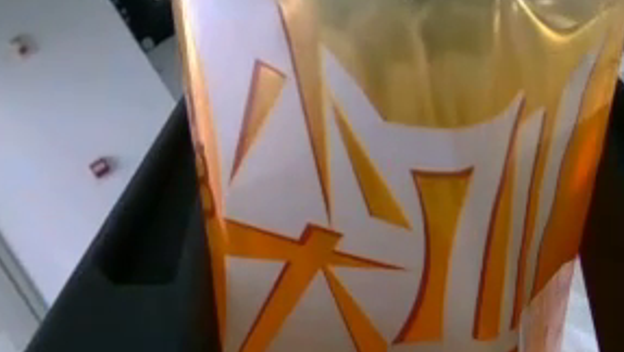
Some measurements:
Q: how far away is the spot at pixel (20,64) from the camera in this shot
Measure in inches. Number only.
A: 119.0
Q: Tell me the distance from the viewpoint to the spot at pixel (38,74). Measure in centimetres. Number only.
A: 303.4
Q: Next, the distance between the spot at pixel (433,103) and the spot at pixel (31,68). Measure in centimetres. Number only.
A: 321.7
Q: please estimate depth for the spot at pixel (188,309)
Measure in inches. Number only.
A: 3.1
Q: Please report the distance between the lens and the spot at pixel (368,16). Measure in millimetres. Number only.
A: 76
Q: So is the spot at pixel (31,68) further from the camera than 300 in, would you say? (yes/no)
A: no
